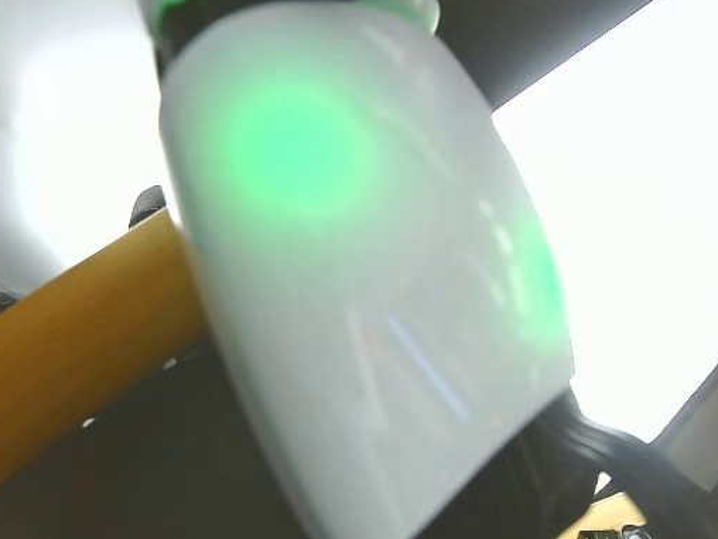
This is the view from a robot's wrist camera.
depth reading for point (674,252) (inches): 18
depth reading for point (689,194) (inches): 17
point (591,277) distance from viewpoint (inches): 17
camera-to-point (652,371) distance (inches): 21
farther from lens, point (666,324) or point (605,204): point (666,324)
estimated depth of point (639,268) (inches): 18
